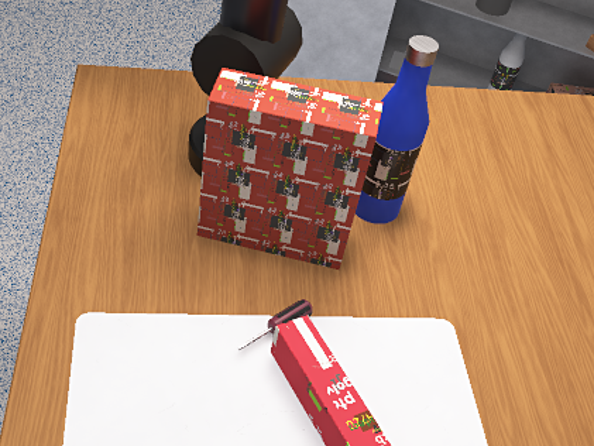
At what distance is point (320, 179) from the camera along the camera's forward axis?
0.828 meters

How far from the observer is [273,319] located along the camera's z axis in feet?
2.731

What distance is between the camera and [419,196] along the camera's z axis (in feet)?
3.345

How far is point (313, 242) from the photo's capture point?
89.3cm

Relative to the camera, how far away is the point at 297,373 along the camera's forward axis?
0.778 m

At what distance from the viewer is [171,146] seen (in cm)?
102.1

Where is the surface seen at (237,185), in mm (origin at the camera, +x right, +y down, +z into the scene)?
(-63, -39, 854)

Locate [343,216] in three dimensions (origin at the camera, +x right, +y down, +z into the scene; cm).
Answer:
(4.8, -0.7, 85.8)

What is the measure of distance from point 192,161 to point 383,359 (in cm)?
33.7

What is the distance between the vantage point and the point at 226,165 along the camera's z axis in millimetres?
838

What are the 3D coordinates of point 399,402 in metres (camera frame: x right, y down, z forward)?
(0.100, 0.176, 0.808)

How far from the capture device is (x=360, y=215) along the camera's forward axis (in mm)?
976

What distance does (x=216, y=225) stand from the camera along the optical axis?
2.962 ft
